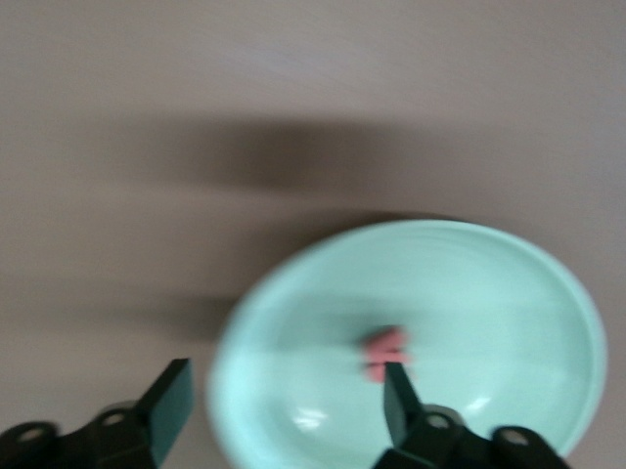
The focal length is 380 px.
Locate the green plate and estimate the distance from the camera (mm).
column 509, row 283, 190mm
